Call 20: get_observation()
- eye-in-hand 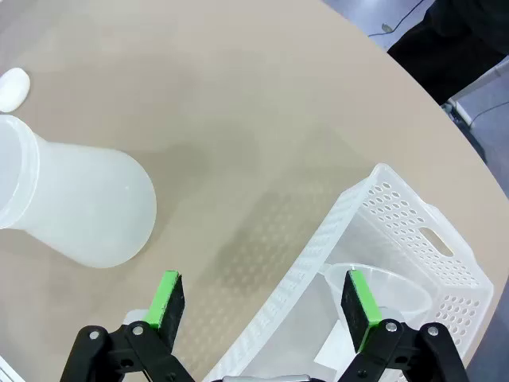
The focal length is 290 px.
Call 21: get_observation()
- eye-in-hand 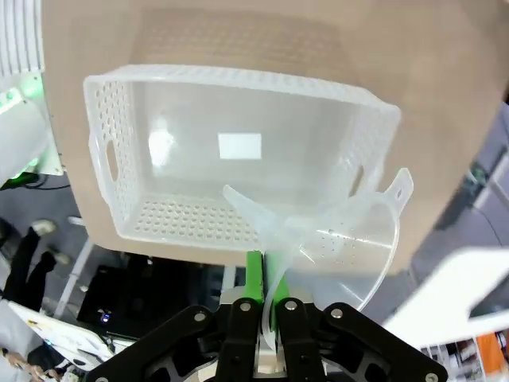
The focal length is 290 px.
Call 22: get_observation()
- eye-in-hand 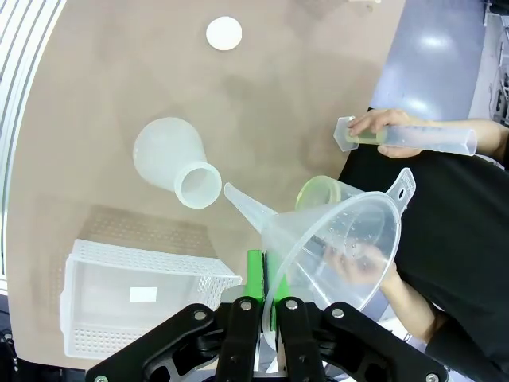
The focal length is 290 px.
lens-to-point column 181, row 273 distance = 42 centimeters.
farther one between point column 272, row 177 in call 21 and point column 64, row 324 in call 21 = Point column 64, row 324 in call 21.
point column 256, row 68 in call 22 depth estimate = 44 centimeters.
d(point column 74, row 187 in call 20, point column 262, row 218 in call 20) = 18 centimeters.
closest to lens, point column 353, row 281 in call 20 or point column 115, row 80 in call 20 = Point column 353, row 281 in call 20.
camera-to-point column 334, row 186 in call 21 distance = 37 centimeters.
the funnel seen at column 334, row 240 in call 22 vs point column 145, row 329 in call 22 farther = Point column 145, row 329 in call 22.
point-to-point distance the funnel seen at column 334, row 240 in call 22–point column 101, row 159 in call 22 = 35 centimeters.
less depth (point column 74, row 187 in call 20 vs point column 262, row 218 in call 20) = Point column 74, row 187 in call 20.
